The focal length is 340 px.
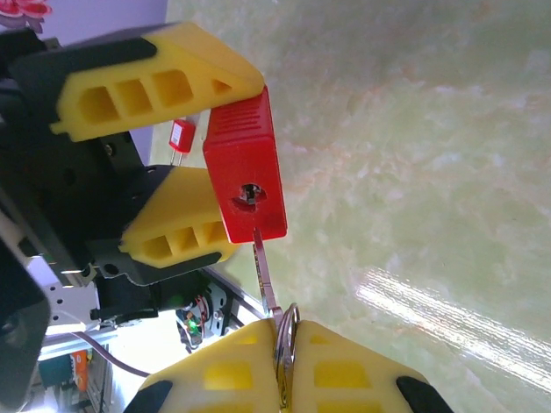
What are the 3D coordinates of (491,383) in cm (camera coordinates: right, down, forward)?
(15.2, 12.5, 23.6)

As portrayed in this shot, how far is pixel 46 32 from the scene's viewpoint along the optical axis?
23.12 inches

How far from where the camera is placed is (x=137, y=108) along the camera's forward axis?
10.7 centimetres

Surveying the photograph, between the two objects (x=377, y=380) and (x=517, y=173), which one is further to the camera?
(x=517, y=173)

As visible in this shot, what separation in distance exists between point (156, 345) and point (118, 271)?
576 mm

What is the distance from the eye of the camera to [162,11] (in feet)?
2.30

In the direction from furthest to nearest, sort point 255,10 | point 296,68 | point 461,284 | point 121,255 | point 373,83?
point 255,10
point 296,68
point 373,83
point 461,284
point 121,255

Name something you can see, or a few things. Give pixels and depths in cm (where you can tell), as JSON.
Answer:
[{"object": "wire shackle", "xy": [181, 136]}, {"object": "padlock", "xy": [245, 166], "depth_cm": 9.7}, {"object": "keyhole", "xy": [251, 193], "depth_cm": 10.6}, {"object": "thin metal key", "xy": [263, 269]}]

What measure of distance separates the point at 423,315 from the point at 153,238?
0.755ft

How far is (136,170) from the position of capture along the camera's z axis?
0.561 ft

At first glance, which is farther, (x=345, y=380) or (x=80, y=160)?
(x=80, y=160)

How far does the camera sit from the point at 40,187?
117mm

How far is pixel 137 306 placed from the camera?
436 mm

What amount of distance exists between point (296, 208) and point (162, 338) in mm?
414

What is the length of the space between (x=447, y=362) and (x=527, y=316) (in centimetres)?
6.9

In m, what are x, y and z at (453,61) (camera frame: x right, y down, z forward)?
(0.135, -0.110, 0.256)

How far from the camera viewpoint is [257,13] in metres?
0.43

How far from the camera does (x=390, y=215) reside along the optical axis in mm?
293
